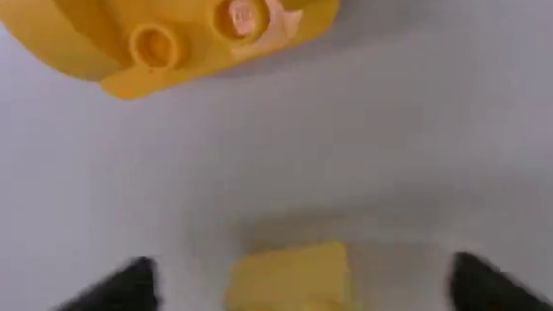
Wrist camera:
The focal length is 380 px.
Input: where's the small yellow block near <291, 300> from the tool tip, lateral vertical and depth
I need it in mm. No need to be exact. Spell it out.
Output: three millimetres left; two millimetres down; six millimetres back
